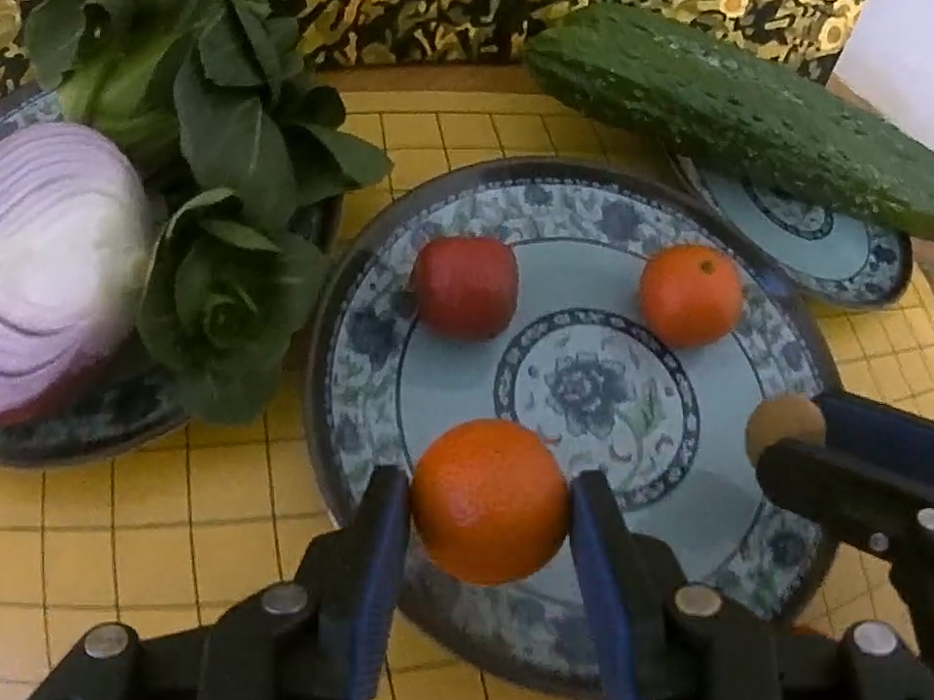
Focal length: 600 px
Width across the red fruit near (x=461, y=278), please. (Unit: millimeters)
29 millimeters.
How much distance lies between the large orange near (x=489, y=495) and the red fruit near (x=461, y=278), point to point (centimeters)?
6.8 centimeters.
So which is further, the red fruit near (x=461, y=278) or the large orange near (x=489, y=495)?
The red fruit.
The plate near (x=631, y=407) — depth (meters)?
0.182 meters.
